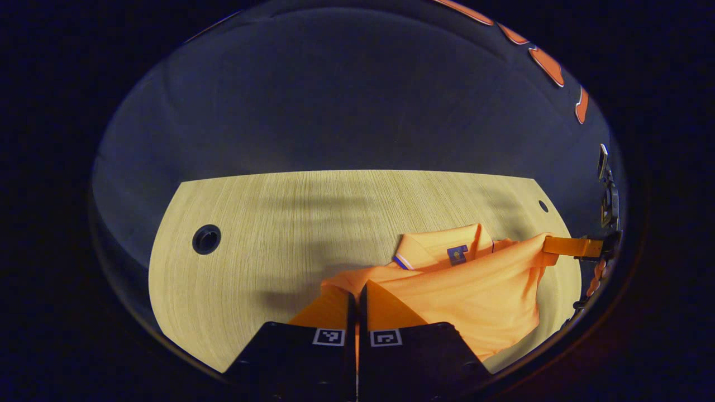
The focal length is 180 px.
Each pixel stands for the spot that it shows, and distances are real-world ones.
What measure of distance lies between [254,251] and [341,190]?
17.5 cm

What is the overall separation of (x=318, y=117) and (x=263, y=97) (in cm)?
8.7

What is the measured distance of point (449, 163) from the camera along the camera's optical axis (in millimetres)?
332

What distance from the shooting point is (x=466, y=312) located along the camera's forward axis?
15.9 cm

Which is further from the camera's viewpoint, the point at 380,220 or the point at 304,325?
the point at 380,220

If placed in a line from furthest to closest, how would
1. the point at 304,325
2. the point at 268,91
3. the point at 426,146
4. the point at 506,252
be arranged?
1. the point at 426,146
2. the point at 506,252
3. the point at 268,91
4. the point at 304,325

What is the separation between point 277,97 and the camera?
177 mm

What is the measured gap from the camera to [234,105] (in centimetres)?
16.5

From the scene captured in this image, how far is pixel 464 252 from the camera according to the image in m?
0.233

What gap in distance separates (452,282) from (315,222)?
0.679ft

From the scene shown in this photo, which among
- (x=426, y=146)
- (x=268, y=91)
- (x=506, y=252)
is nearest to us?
(x=268, y=91)

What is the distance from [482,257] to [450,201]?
5.42 inches

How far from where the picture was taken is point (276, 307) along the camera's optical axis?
156mm

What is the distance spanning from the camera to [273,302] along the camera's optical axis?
159mm

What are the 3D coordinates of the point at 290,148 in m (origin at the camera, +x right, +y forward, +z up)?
(-0.108, 0.260, 0.101)

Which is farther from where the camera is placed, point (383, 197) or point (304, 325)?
point (383, 197)

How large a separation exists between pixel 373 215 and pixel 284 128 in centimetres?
20.1

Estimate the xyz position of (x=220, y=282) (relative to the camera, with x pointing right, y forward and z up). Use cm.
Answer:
(-17.4, 15.5, -11.3)

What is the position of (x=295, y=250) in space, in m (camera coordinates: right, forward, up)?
(-0.080, 0.213, -0.067)

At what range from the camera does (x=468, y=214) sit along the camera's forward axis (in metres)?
0.288

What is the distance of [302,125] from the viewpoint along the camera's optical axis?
22.5 centimetres

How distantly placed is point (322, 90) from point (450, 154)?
0.870 feet

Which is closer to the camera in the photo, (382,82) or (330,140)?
(382,82)
